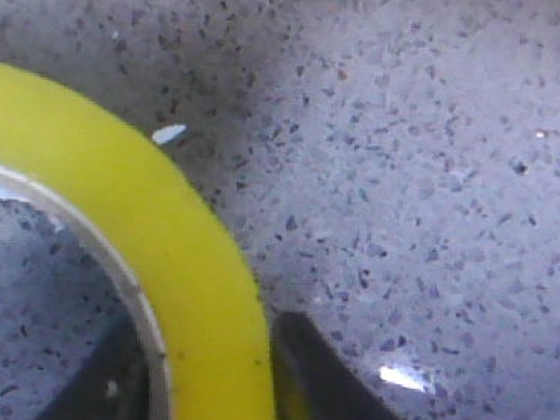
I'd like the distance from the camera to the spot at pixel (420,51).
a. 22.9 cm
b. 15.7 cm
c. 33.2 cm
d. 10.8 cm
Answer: b
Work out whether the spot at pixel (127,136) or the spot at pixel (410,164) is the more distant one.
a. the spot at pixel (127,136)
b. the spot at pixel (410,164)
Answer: b
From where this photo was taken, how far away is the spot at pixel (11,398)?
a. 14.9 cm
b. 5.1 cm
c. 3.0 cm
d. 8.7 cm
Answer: a
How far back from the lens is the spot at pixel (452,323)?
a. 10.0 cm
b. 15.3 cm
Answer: b
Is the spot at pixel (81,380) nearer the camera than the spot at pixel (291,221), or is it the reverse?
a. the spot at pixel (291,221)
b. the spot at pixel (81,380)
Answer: b
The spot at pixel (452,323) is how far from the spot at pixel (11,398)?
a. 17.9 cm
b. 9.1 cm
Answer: b
